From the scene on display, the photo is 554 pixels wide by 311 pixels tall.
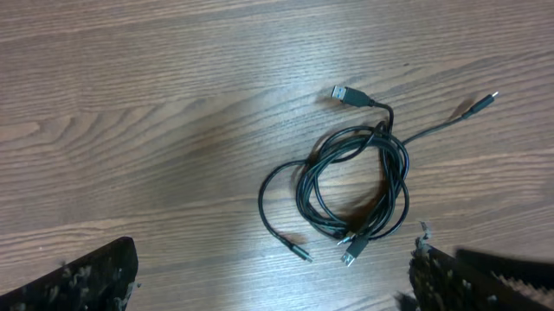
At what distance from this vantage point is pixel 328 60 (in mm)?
324

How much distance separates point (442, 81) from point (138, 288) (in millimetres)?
450

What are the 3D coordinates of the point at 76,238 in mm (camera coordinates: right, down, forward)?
(-240, 99, 332)

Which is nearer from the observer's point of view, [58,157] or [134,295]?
[58,157]

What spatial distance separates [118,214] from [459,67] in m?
0.444

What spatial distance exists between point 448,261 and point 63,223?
1.293ft

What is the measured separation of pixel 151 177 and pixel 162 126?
0.061 m

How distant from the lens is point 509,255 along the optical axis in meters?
0.375

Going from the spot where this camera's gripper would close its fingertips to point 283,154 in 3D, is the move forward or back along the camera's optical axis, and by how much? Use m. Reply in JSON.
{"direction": "forward", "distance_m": 0.240}

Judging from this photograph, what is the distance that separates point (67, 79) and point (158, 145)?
0.121m

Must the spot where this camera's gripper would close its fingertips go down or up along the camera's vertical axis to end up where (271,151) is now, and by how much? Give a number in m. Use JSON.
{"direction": "up", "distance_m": 0.039}

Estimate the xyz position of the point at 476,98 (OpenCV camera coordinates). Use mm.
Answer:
(244, -70, 342)

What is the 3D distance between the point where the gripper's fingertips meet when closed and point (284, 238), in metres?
0.263

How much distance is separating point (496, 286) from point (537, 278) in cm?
14.7

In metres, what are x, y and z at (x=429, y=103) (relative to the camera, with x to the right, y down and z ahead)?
(0.184, -0.064, 0.339)

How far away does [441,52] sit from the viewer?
0.332m

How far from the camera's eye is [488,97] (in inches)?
13.34

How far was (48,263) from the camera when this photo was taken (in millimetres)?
333

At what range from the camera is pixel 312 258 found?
356mm

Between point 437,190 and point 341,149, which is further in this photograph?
point 437,190

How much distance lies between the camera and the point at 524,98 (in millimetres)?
346

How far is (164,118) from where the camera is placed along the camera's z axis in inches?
12.60

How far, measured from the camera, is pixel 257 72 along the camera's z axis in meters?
0.320

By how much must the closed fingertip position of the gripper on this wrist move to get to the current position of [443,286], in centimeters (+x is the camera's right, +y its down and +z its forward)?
(4.8, 0.3, -1.7)

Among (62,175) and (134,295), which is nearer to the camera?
(62,175)
